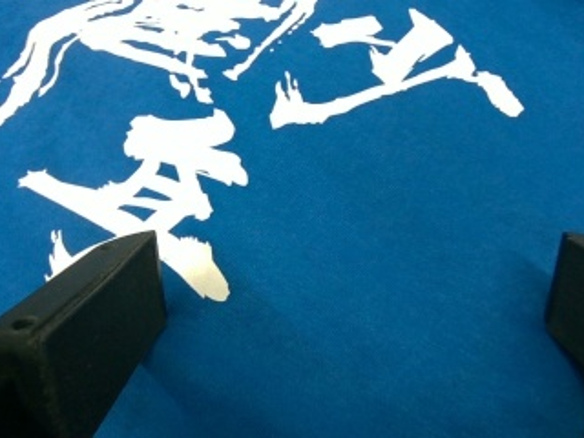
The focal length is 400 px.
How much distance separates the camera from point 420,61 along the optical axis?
109mm

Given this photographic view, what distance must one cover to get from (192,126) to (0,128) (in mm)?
55

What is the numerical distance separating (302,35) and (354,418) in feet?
0.342

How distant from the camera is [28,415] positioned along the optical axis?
0.189ft

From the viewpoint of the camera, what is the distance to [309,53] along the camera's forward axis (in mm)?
116

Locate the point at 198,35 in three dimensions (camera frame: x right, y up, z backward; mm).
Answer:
(-29, 56, -123)

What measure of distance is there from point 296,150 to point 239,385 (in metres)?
0.057

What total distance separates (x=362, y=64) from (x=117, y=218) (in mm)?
77

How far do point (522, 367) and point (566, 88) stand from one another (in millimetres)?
73

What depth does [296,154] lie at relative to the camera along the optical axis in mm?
101

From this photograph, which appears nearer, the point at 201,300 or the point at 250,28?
the point at 201,300

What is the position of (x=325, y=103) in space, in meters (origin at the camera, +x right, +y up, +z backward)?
(0.009, 0.031, -0.107)

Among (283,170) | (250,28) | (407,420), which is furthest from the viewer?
(250,28)

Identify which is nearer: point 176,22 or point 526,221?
point 526,221

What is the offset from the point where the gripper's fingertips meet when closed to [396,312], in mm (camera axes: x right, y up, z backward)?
(7, -14, 26)

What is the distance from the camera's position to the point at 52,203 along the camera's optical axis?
0.104 meters

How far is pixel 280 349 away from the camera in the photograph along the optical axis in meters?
0.086

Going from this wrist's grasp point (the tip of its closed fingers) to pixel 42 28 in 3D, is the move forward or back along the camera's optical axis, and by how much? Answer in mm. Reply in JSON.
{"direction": "forward", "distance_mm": 20}

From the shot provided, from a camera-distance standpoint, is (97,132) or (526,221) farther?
(97,132)

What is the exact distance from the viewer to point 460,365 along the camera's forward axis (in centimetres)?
8.1

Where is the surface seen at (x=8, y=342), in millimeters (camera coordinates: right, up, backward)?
(-38, -17, -55)

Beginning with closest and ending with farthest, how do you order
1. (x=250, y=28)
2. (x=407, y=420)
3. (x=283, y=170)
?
(x=407, y=420) < (x=283, y=170) < (x=250, y=28)

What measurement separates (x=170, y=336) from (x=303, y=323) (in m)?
0.030

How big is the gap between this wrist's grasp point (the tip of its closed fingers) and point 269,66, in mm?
56

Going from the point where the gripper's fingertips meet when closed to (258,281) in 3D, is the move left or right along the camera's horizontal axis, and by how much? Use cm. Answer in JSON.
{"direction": "left", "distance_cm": 2.4}

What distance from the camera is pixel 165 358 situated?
0.088m

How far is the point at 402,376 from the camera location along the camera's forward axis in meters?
0.081
